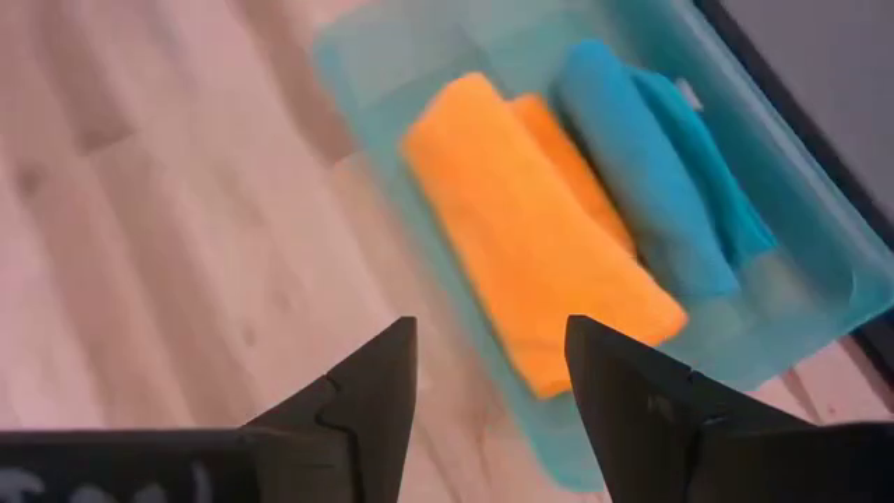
To face the smaller rolled teal-blue microfibre towel at (657, 159) head-on, the hand should translate 103 millimetres to the right and 17 millimetres up.
Counting only the direction the gripper points, the smaller rolled teal-blue microfibre towel at (657, 159) is ahead of the jaw tips by 152 millimetres.
